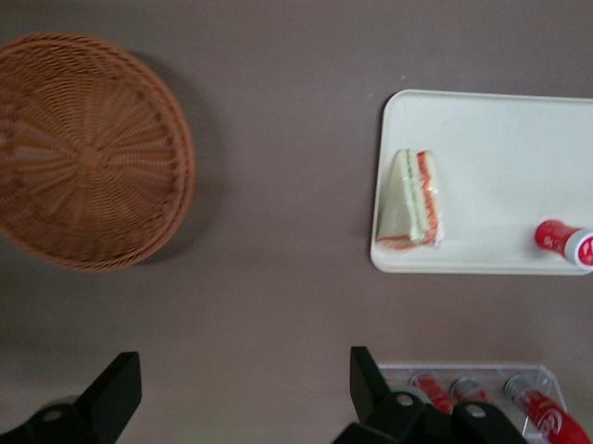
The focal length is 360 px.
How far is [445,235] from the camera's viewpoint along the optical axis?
547 millimetres

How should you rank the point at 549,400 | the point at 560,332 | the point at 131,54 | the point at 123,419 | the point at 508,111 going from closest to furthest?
the point at 123,419 < the point at 131,54 < the point at 508,111 < the point at 549,400 < the point at 560,332

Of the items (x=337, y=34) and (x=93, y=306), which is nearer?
(x=337, y=34)

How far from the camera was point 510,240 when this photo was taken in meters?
0.554

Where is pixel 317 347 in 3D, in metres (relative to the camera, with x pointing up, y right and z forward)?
(-0.197, 0.030, 0.585)

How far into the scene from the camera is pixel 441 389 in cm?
59.7

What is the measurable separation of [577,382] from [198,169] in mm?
728

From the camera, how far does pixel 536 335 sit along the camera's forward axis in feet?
1.964

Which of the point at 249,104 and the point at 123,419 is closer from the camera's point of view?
the point at 123,419

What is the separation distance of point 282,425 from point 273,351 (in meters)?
0.145

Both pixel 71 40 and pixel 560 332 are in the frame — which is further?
pixel 560 332

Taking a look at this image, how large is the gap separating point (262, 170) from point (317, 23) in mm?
207

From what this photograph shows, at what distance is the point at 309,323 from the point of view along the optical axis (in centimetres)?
57.4

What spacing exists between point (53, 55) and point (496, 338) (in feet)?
2.478

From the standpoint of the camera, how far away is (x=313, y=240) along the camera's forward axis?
0.542m

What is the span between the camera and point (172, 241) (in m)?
0.532

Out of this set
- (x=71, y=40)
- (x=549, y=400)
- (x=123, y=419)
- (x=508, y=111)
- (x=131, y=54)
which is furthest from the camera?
(x=549, y=400)

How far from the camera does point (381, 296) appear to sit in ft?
1.866

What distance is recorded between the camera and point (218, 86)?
484 mm

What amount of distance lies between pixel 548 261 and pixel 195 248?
1.805 ft

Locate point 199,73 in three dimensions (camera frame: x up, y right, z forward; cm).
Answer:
(20.6, -13.3, 47.9)

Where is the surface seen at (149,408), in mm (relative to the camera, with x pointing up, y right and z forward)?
(-304, -250, 598)

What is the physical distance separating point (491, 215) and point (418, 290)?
0.525ft
